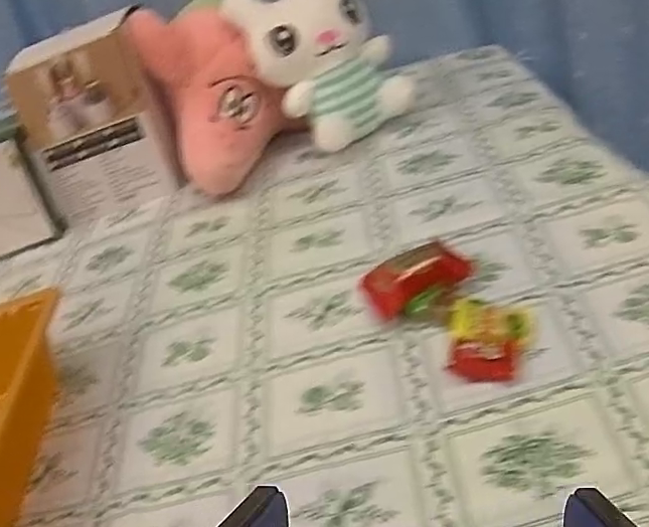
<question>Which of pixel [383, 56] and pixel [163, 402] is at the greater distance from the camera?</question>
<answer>pixel [383, 56]</answer>
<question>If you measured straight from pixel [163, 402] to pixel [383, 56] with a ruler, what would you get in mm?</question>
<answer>414</answer>
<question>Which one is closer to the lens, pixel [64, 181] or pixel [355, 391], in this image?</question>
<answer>pixel [355, 391]</answer>
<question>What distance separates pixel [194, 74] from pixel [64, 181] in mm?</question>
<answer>178</answer>
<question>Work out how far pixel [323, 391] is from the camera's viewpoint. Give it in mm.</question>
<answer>453</answer>
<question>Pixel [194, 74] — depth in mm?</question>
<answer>745</answer>
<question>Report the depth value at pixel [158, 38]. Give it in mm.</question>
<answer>724</answer>
